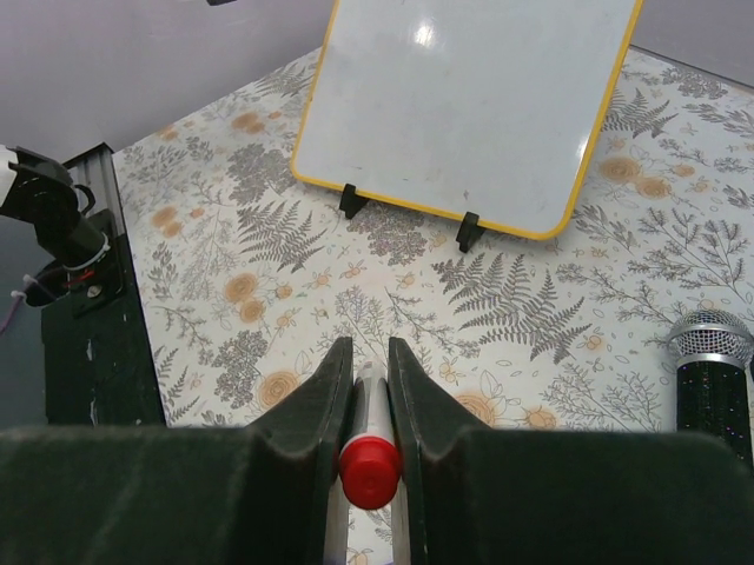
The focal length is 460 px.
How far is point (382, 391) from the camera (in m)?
0.113
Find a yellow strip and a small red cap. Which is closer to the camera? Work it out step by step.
Yellow strip: pixel (559, 228), depth: about 40.7 cm
Small red cap: pixel (370, 462), depth: about 7.5 cm
Compare the depths: 7.5 < 40.7
Answer: small red cap
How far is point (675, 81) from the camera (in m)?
0.543
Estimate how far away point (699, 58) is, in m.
0.560
